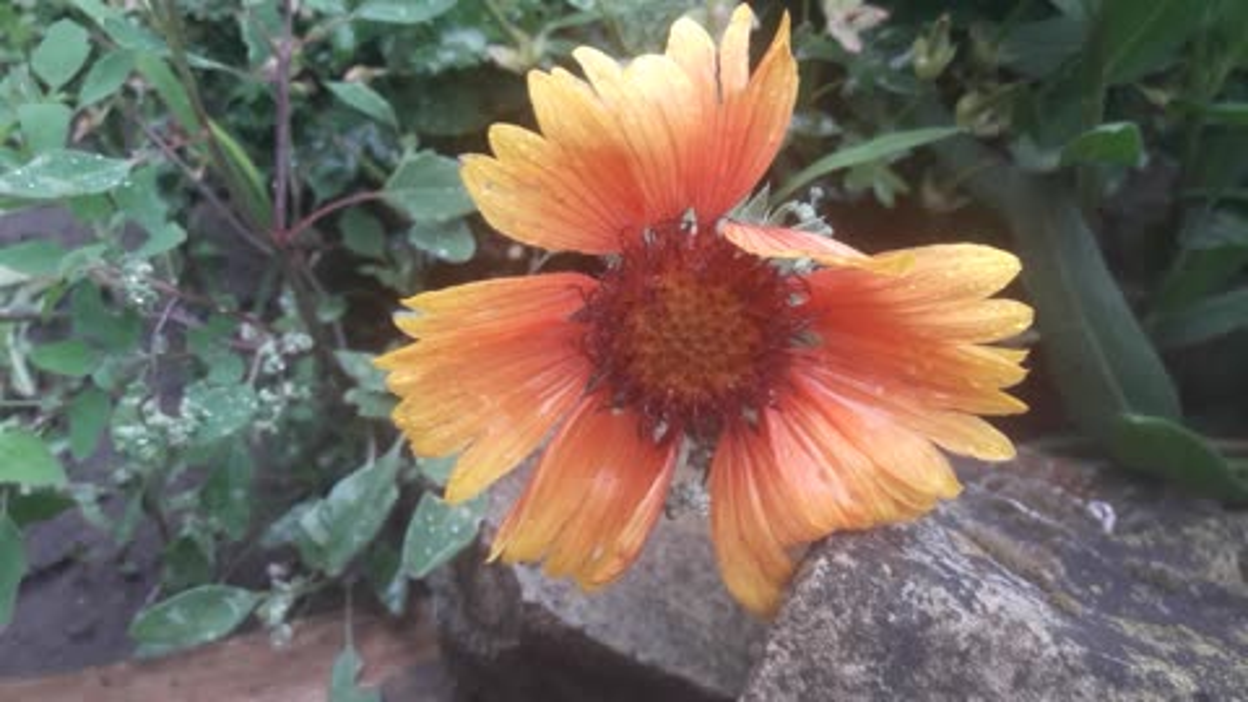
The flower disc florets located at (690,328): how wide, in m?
0.028 meters
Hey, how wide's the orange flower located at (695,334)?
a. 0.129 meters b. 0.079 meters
b
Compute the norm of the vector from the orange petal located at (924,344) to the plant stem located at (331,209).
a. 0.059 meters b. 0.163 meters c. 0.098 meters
c
